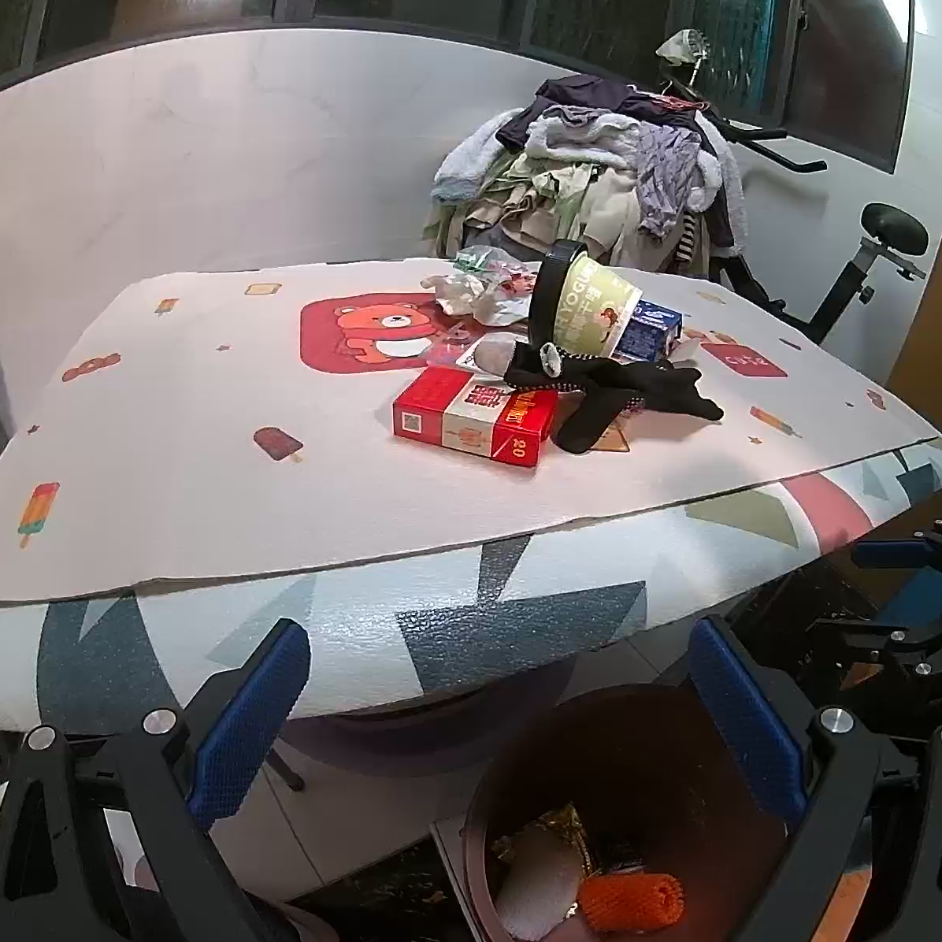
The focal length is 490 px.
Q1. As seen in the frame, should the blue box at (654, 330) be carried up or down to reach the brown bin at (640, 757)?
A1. down

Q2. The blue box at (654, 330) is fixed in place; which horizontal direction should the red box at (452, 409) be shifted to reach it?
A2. right

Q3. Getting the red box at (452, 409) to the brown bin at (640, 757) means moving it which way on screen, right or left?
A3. right

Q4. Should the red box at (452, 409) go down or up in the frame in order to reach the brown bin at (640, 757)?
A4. down

